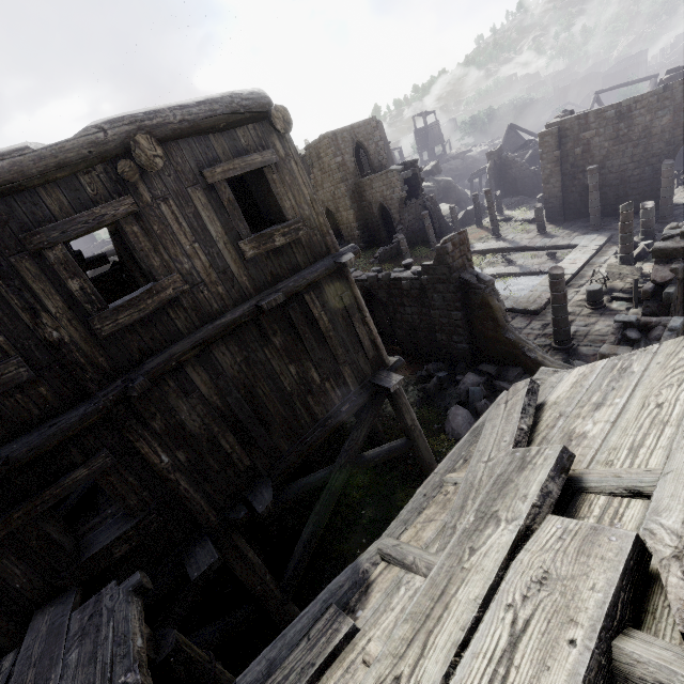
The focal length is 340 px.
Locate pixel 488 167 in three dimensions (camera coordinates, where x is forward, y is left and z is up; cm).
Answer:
(3672, -1578, 1876)

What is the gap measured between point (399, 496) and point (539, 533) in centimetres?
864

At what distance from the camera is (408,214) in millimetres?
30188

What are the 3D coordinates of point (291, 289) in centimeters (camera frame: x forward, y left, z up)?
(609, 90, 94)

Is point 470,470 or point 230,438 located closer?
point 470,470

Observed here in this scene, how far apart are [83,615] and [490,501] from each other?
4.60 m

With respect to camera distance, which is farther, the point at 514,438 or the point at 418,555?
the point at 514,438

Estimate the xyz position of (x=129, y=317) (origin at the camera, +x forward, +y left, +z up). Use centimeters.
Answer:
(471, 292, 33)

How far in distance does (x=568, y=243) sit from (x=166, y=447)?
2480 cm

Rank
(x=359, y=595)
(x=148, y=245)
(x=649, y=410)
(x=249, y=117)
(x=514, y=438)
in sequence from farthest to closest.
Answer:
(x=249, y=117)
(x=148, y=245)
(x=514, y=438)
(x=359, y=595)
(x=649, y=410)

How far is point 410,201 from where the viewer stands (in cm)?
3016

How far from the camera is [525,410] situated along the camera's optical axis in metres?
3.22

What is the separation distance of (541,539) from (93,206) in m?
5.72

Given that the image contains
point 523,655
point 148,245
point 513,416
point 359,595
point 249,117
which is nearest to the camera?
point 523,655

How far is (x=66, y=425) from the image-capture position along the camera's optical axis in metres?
4.35

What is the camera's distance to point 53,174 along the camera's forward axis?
4.14 meters

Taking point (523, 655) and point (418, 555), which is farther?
point (418, 555)

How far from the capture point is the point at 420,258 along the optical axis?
2856 cm

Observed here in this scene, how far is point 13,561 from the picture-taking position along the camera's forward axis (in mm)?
4258

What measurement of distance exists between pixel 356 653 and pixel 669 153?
29.8m

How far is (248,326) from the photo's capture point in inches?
227

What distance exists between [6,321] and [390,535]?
492 centimetres

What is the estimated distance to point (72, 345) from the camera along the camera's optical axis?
4.41 m
